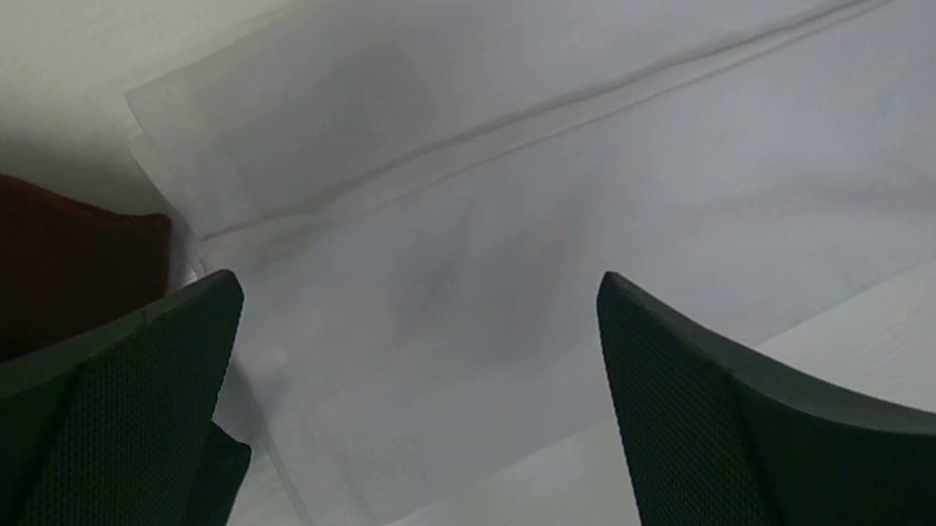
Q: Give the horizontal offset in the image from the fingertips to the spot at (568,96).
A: Right 0.054 m
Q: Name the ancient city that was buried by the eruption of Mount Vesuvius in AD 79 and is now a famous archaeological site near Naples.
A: Pompeii
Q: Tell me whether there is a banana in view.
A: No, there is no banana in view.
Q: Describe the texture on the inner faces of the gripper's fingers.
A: They are covered in a fine, grid-like pattern of small bumps or dots.
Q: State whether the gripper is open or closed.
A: The gripper is open, with a wide gap between its fingers.
